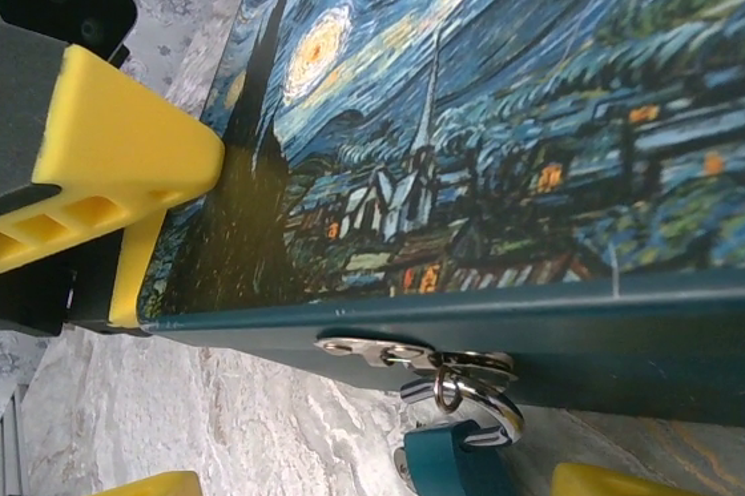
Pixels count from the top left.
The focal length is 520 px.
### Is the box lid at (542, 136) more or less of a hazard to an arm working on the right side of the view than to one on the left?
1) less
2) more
2) more

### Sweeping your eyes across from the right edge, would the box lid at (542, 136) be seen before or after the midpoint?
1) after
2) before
2) before

